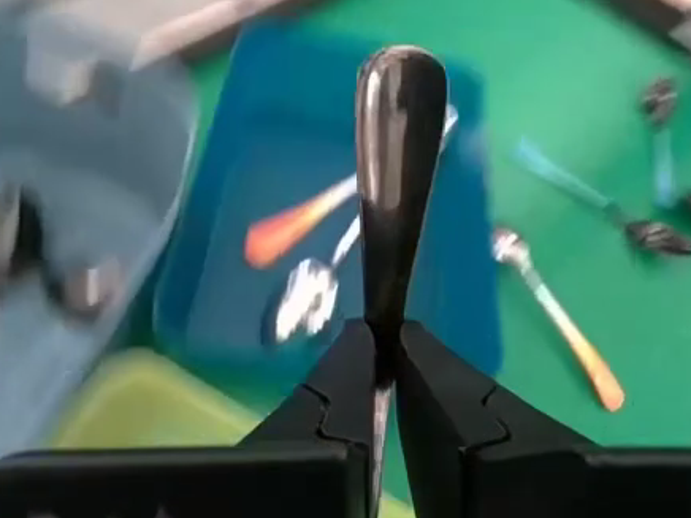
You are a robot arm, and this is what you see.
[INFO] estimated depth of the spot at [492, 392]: 7 centimeters.
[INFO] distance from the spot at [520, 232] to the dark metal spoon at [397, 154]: 35 centimeters.
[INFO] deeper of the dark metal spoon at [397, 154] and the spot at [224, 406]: The spot at [224, 406].
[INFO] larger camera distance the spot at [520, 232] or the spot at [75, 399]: The spot at [520, 232].
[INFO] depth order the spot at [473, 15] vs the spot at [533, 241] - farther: The spot at [473, 15].
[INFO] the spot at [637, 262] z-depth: 42 centimeters.
